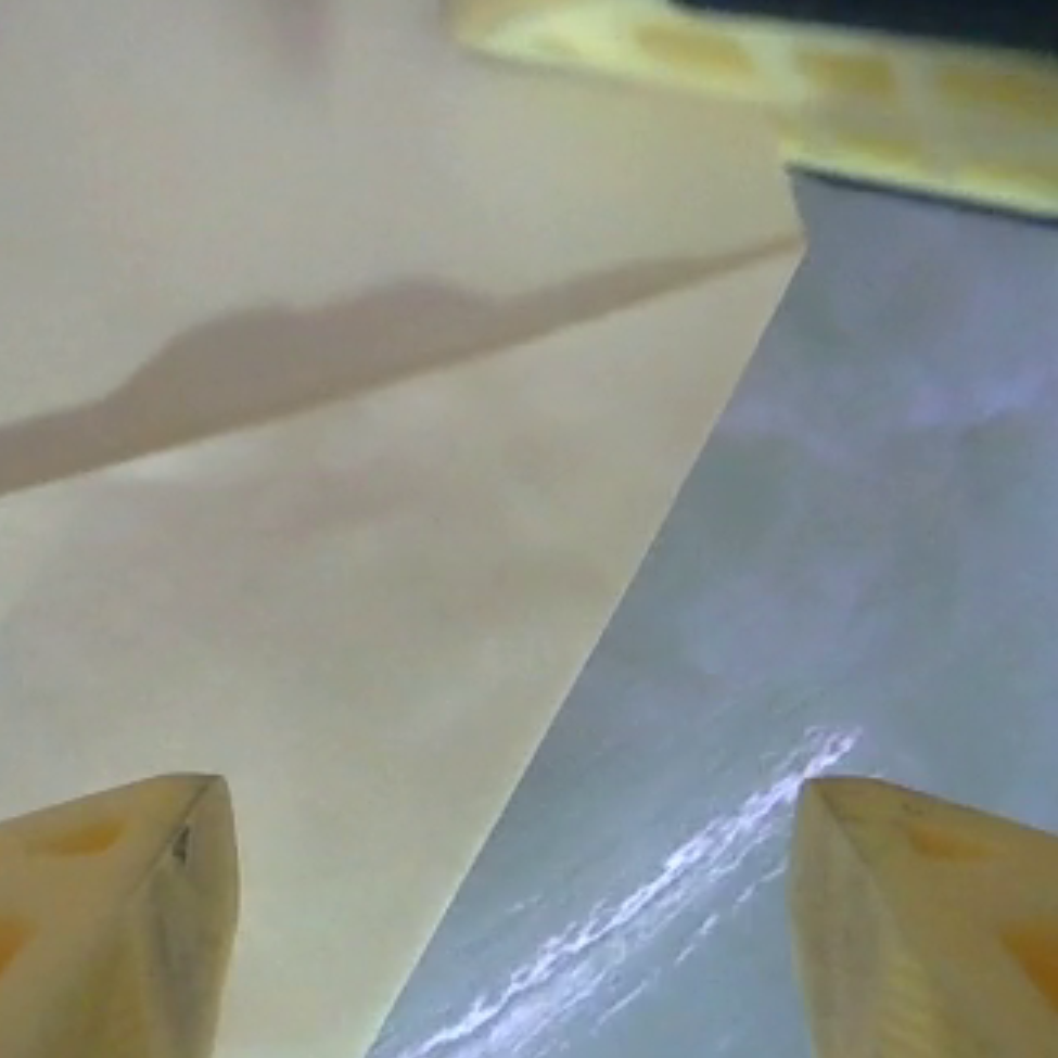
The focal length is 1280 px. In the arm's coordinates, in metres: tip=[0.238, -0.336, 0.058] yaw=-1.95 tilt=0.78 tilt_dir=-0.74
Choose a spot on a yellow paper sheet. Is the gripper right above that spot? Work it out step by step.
Yellow paper sheet: pixel (343, 607)
Spot straight below the gripper: (376, 719)
Gap right in the image ~ -0.004 m
Gap up in the image ~ 0.012 m
Image right, in the arm's axes = (cos(yaw), sin(yaw)) = (cos(-1.95), sin(-1.95)) = (-0.370, -0.929)
Image up, in the arm's axes = (-sin(yaw), cos(yaw)) = (0.929, -0.370)
Move = gap right * image right + gap up * image up = -0.004 * (-0.370, -0.929) + 0.012 * (0.929, -0.370) = (0.013, -0.001) m
New position = tip + move = (0.238, -0.336) + (0.013, -0.001) = (0.251, -0.337) m
Length of the move = sqrt(0.013**2 + (-0.001)**2) = 0.013 m
Lined up (within 0.02 m)? 0.013 < 0.02, so yes
